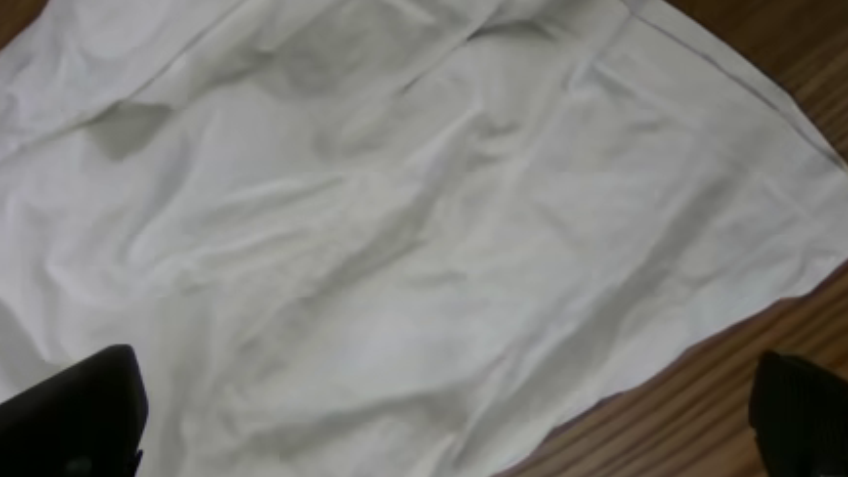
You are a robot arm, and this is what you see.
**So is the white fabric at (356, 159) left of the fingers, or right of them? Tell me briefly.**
Left for the white fabric.

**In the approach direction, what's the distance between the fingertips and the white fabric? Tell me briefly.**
I'd say 20.0 centimeters.

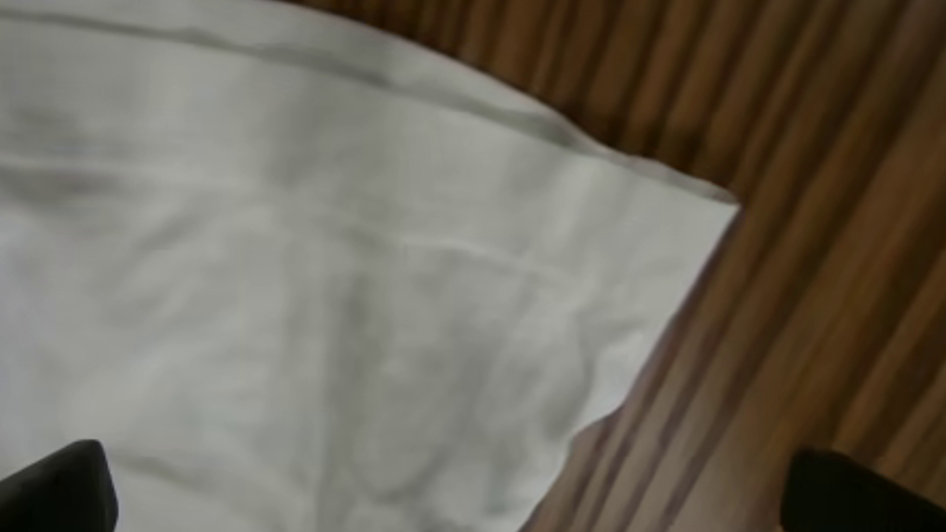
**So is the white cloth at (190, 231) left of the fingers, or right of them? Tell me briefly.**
Left for the white cloth.

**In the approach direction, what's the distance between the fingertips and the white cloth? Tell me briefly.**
I'd say 5.0 centimeters.

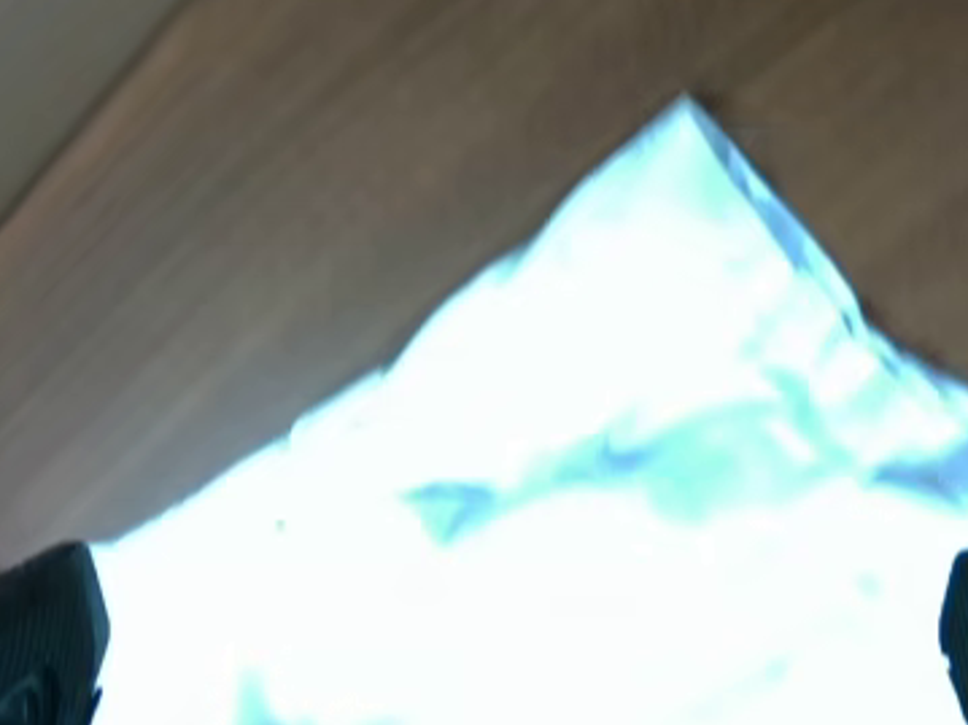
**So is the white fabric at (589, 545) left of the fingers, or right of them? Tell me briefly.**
Right for the white fabric.

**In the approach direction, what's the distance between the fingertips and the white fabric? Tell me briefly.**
I'd say 22.7 centimeters.

